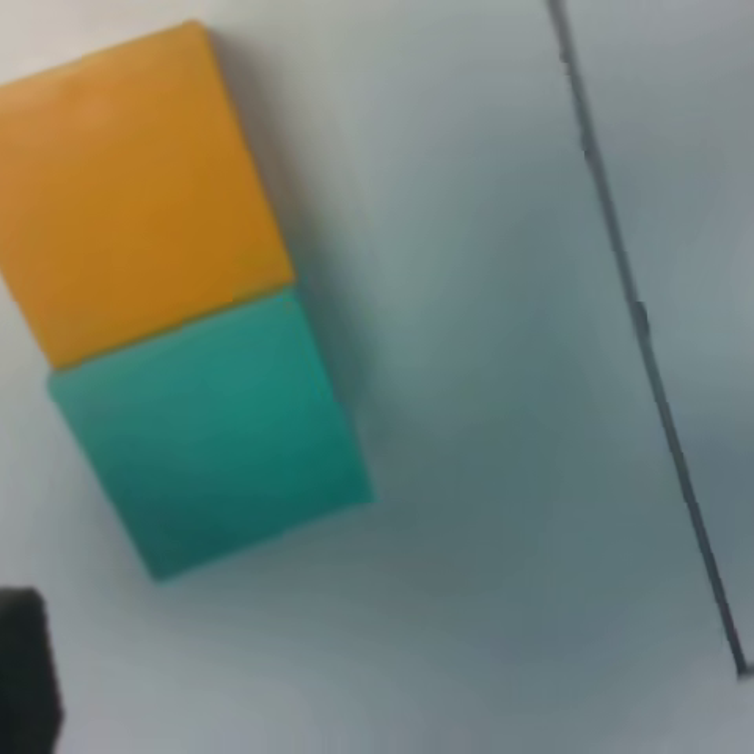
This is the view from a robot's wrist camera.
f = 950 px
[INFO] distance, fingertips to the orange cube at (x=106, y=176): 7.8 cm.
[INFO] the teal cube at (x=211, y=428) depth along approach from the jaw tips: 4.7 cm.
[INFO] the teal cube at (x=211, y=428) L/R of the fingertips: Left.
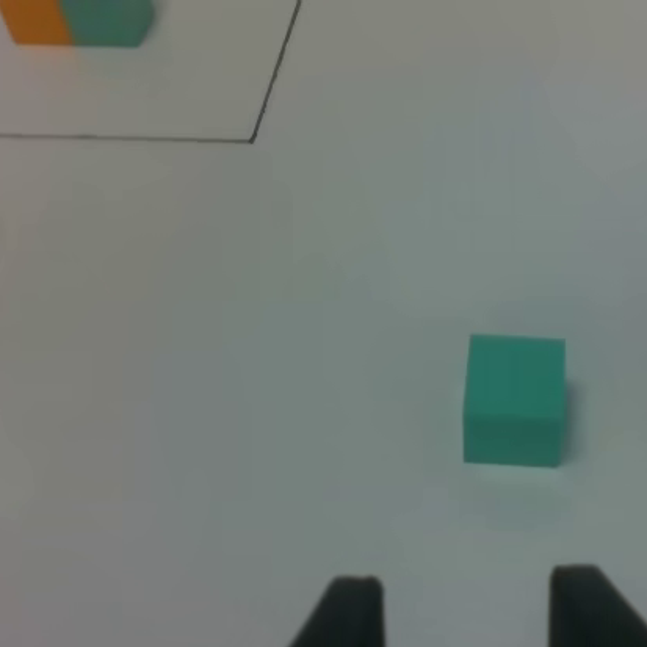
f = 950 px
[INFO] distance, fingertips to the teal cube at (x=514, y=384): 26.7 cm.
